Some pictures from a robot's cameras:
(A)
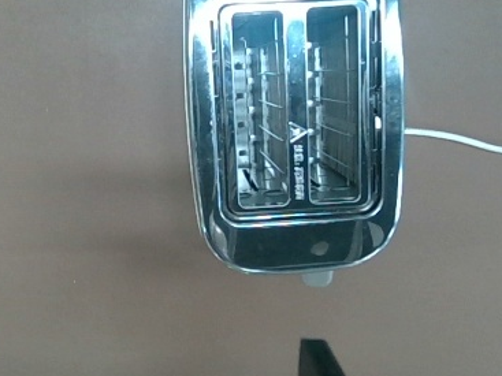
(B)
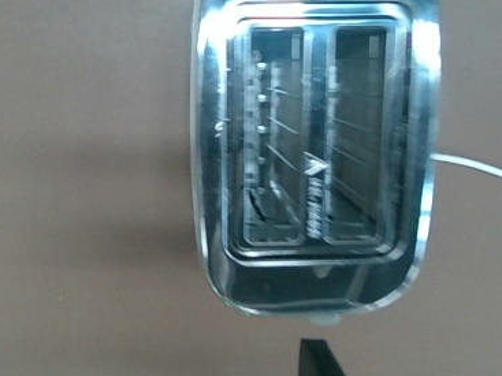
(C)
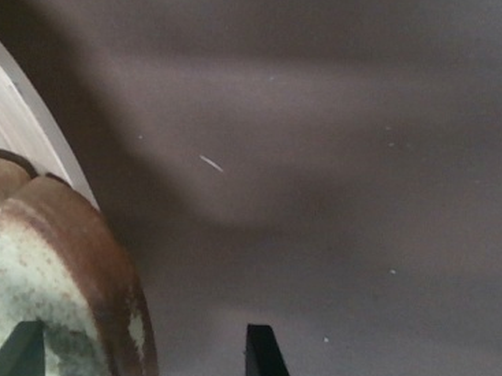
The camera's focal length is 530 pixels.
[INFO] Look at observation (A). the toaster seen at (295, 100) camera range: 38.1cm
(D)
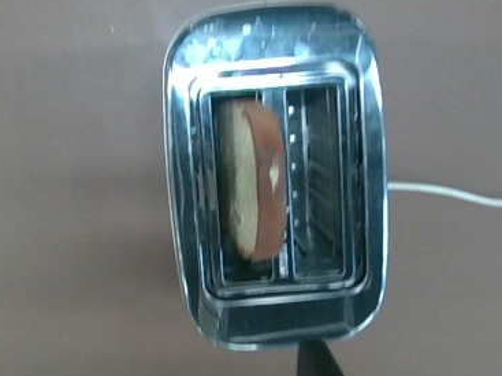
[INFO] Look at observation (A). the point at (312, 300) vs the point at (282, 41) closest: The point at (282, 41)
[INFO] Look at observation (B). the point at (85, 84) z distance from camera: 49.4cm
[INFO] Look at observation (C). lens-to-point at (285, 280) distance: 19.8cm
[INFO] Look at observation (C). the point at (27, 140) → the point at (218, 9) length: 7.1cm
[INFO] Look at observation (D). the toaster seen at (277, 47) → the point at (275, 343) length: 21.4cm
